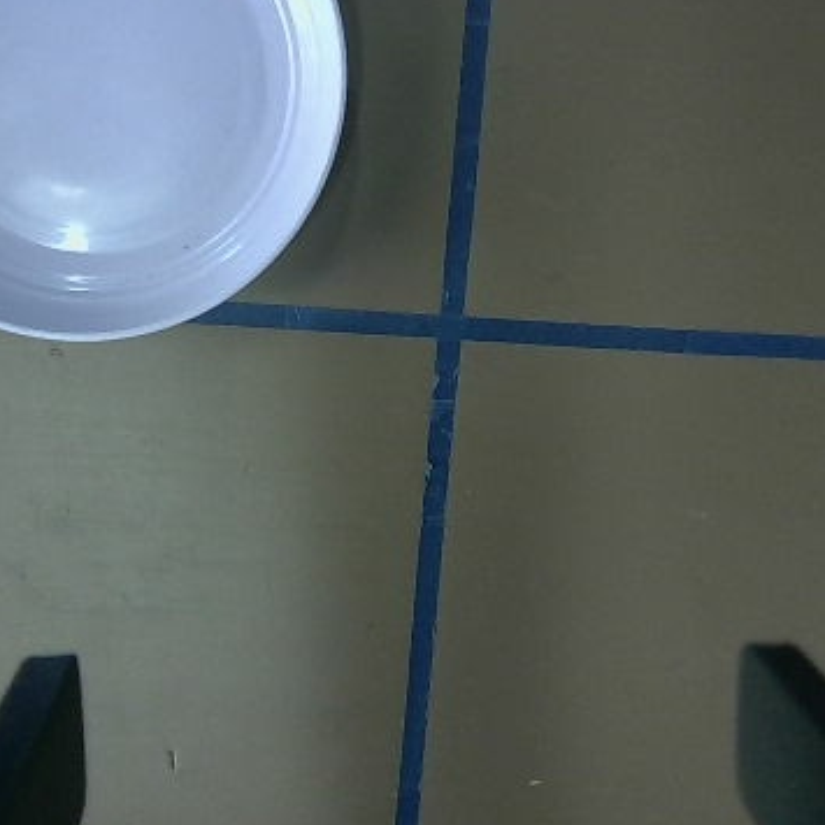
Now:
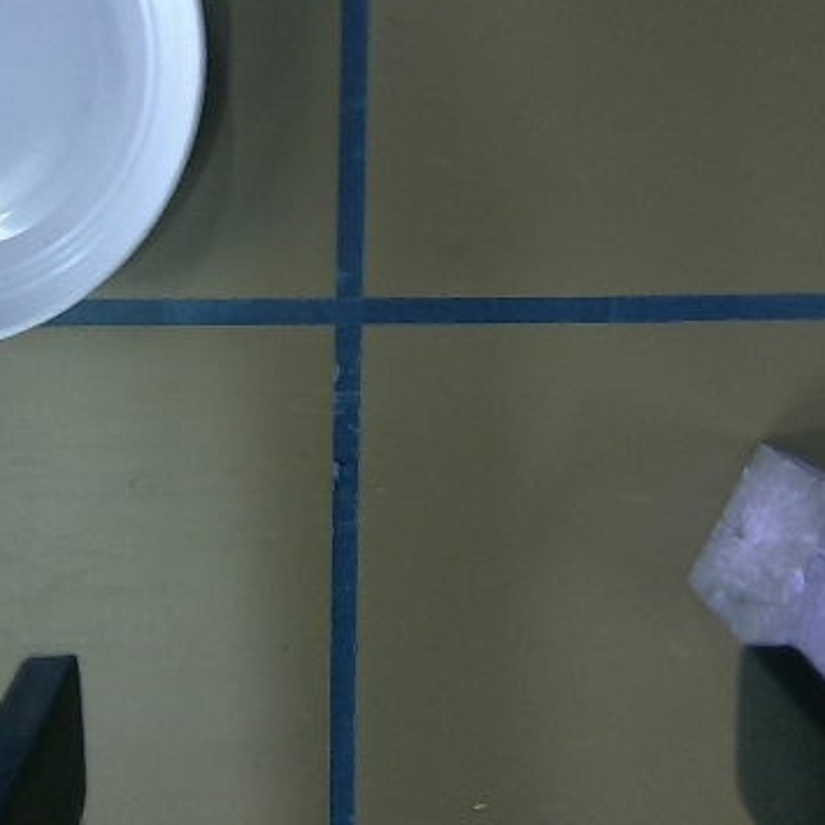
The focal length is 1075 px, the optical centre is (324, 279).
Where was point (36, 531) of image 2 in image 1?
[155, 505]
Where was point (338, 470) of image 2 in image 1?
[430, 470]
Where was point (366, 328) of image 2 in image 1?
[464, 344]
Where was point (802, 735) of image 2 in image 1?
on the gripper
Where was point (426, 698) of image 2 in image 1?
[492, 679]
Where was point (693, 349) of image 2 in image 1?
[757, 382]
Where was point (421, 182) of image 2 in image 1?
[524, 216]
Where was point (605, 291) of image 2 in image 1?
[682, 324]
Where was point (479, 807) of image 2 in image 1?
[532, 781]
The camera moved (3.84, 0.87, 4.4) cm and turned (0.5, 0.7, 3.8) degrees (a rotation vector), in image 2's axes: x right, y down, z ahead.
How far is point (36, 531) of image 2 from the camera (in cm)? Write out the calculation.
Same point in image 1: (155, 505)
Lens distortion: small
With the camera's turn undone = (155, 505) rotated by (-0.5, -0.7, -3.8) degrees = (157, 526)
Shift in x = 157 − 36 = 121 px
Pixels from centre = 157 − 324 = -167 px
Depth = (focal length × move right − pixels from centre × move ahead) ÷ shift = (1075 × 3.84 − (-167) × 4.4) ÷ 121 = (4128 − (-734.8)) ÷ 121 = 4862.8 ÷ 121 = 40.2 cm
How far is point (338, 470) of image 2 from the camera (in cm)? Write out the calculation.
Same point in image 1: (430, 470)
Lens distortion: small
With the camera's turn undone = (430, 470) rotated by (-0.5, -0.7, -3.8) degrees = (430, 472)
Shift in x = 430 − 338 = 92 px
Pixels from centre = 430 − 324 = 106 px
Depth = (focal length × move right − pixels from centre × move ahead) ÷ shift = (1075 × 3.84 − 106 × 4.4) ÷ 92 = (4128 − 466.4) ÷ 92 = 3661.6 ÷ 92 = 39.8 cm
